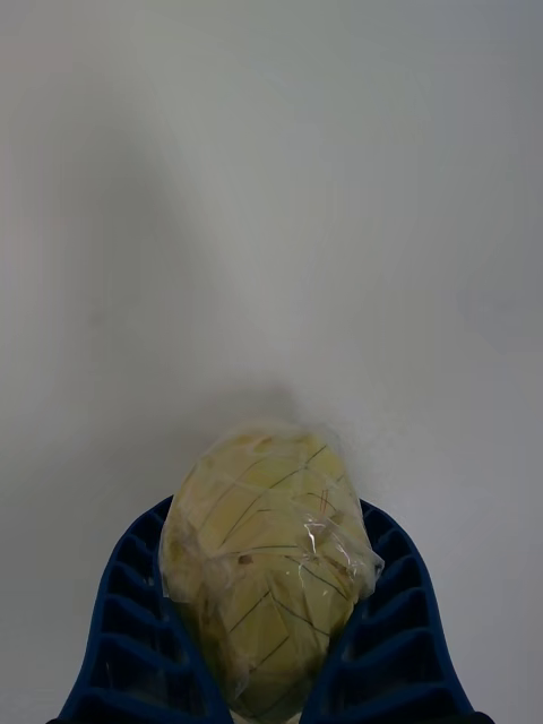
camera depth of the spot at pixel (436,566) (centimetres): 14.4
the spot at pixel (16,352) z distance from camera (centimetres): 14.3
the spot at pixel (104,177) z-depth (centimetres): 15.2
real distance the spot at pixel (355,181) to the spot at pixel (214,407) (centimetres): 9.4
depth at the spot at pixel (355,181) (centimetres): 15.8
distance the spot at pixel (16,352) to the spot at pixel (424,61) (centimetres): 17.9
